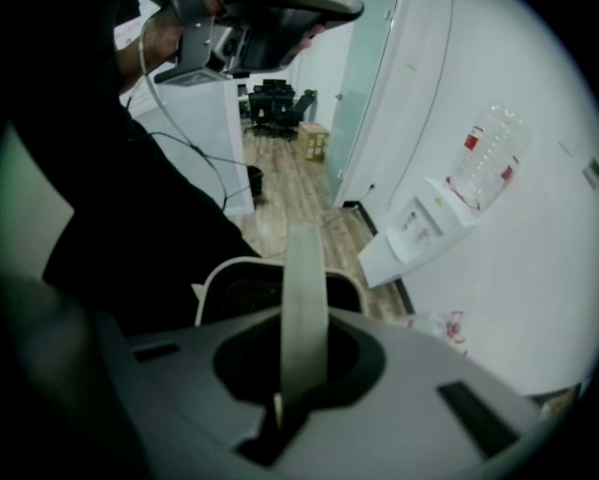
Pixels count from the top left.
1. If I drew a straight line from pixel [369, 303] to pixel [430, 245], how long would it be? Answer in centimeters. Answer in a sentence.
distance from pixel [369, 303] to pixel [430, 245] is roughly 65.4 cm
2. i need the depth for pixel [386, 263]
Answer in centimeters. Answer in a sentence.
Pixel [386, 263] appears at a camera distance of 82.8 cm.
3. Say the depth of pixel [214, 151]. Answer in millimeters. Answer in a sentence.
From where the picture was taken, pixel [214, 151] is about 837 mm away.
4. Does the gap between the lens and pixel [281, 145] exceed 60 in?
Yes.
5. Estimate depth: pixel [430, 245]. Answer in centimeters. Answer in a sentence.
The range from the camera to pixel [430, 245] is 52.2 cm.
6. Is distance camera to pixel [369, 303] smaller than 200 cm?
Yes.
